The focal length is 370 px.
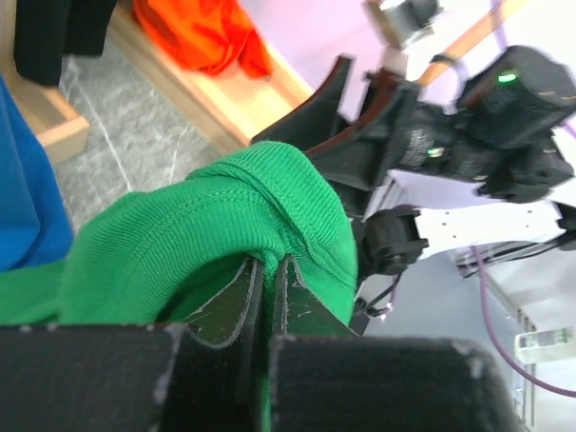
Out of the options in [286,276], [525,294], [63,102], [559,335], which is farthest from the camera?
[525,294]

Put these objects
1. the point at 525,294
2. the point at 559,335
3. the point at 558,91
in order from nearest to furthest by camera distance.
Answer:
the point at 558,91 → the point at 559,335 → the point at 525,294

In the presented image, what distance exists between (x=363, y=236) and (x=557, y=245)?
10.92 inches

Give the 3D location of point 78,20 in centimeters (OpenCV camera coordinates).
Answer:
(-26.7, -24.9, 47.1)

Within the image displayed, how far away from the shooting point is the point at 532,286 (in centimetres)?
89.1

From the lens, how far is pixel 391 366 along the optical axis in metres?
0.033

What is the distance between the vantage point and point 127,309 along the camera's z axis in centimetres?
12.7

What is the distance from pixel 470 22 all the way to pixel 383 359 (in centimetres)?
51.4

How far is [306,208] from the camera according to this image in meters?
0.138

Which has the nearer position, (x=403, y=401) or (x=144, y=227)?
(x=403, y=401)

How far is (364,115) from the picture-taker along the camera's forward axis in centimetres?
25.9

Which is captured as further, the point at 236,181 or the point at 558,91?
the point at 558,91

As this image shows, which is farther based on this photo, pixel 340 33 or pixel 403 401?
pixel 340 33

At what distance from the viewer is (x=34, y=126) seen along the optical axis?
42.0cm

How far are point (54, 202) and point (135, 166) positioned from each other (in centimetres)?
12.1

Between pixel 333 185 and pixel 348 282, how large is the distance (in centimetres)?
13.2

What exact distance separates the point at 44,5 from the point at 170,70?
18.0 centimetres

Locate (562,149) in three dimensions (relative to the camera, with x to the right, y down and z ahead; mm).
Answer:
(259, -62, 346)

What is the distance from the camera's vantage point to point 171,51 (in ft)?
1.792

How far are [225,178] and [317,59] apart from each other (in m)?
0.695

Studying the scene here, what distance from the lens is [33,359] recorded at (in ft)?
0.111

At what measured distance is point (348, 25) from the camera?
0.688 meters

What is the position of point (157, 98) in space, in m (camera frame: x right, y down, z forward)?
(-0.195, -0.175, 0.554)
